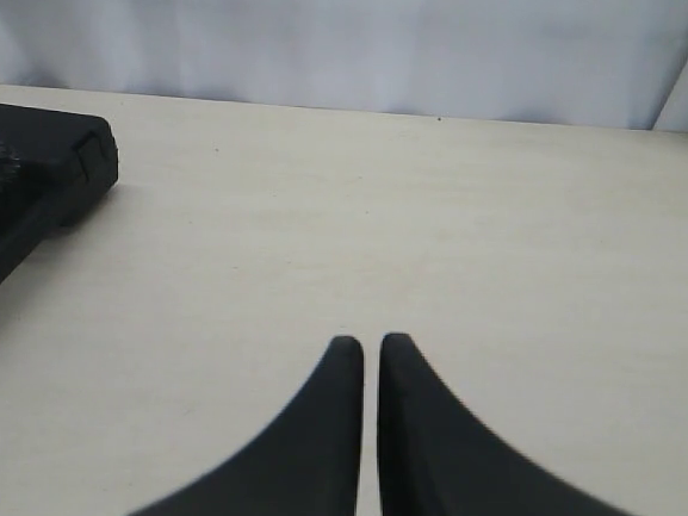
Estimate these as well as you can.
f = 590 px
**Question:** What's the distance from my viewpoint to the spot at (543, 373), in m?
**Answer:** About 0.38 metres from the camera.

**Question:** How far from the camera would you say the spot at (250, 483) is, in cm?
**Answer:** It's roughly 6 centimetres from the lens.

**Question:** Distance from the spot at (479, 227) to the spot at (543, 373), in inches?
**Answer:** Close to 7 inches.

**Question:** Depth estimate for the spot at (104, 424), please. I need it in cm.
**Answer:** 33 centimetres from the camera.

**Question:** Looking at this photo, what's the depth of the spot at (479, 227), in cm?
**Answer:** Close to 52 centimetres.

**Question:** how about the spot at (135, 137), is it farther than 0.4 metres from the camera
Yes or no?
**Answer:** Yes

